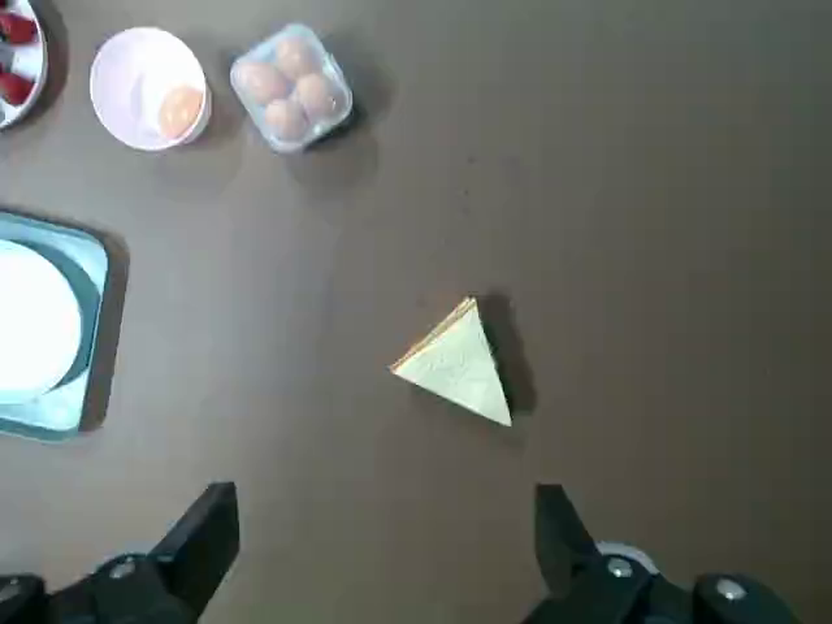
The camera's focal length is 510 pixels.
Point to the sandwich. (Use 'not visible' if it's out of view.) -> (455, 363)
